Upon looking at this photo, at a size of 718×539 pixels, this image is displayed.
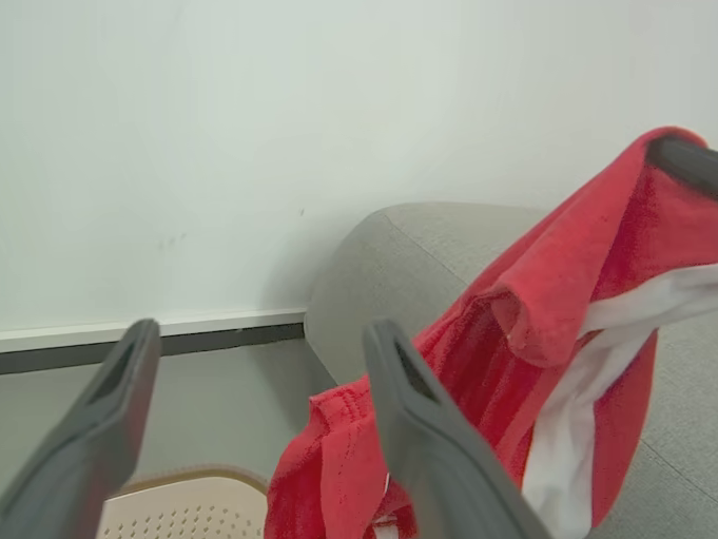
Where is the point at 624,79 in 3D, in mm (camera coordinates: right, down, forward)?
(464, -337, 1022)

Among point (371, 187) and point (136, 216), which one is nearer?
point (136, 216)

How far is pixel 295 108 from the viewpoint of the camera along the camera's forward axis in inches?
25.74

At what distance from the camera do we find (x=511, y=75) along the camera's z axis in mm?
849

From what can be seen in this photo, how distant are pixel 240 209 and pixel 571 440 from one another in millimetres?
531

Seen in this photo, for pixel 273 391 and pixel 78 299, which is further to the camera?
pixel 273 391

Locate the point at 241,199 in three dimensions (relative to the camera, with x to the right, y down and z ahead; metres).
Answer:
(-0.156, -0.094, 0.679)

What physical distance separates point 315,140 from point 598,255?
0.527m

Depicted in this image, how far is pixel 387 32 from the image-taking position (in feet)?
2.217

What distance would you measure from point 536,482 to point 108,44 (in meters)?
0.513

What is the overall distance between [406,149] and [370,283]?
0.264 meters

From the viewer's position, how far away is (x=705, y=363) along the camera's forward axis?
21.22 inches

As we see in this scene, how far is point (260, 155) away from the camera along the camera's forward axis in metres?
0.660

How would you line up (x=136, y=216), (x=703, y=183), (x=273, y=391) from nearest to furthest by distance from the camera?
(x=703, y=183)
(x=136, y=216)
(x=273, y=391)

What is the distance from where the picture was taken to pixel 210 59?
1.816 ft

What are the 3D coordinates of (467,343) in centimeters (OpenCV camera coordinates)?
(4.6, 3.2, 23.9)

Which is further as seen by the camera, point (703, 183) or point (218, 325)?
point (218, 325)

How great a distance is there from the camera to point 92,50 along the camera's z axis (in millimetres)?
472

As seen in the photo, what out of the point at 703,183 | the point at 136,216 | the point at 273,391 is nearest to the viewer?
the point at 703,183

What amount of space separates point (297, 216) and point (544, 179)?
0.533 m

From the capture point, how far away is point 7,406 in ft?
1.842

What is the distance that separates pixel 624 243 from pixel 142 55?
47.6 cm

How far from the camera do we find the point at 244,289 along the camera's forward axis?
773mm
